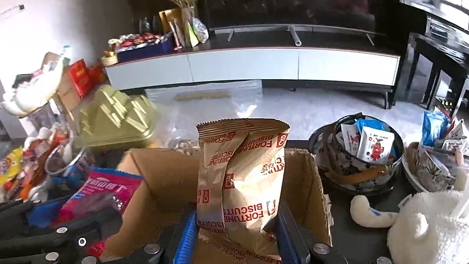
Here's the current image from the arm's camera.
Q1. To get the puffy brown biscuit bag at pixel x=241, y=170 over to the cardboard box at pixel x=153, y=210, would it have to go right or left in the image?
A) right B) left
A1. B)

Q2. At a 0.073 metres opening, is the puffy brown biscuit bag at pixel x=241, y=170 too wide for the gripper fingers?
A) Yes B) No
A2. B)

Q3. From the camera's viewpoint, does the cardboard box at pixel x=153, y=210 sit closer or farther than the puffy brown biscuit bag at pixel x=241, y=170?
A) closer B) farther
A3. B)

Q4. To be placed on the puffy brown biscuit bag at pixel x=241, y=170, does the cardboard box at pixel x=153, y=210 have to go down or up in the frame?
A) up B) down
A4. A)

